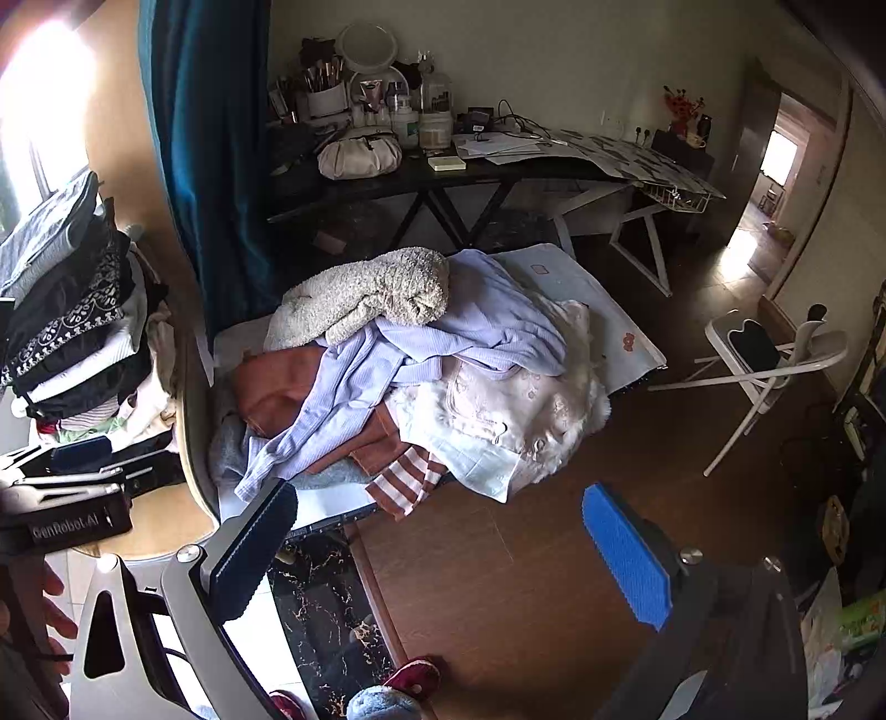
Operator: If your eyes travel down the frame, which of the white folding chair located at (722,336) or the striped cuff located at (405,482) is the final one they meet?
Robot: the striped cuff
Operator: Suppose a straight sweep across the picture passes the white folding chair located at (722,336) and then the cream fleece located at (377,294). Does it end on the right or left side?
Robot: left
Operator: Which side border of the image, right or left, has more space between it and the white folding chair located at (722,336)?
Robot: left
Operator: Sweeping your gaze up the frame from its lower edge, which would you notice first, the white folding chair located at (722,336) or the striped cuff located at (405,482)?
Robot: the striped cuff
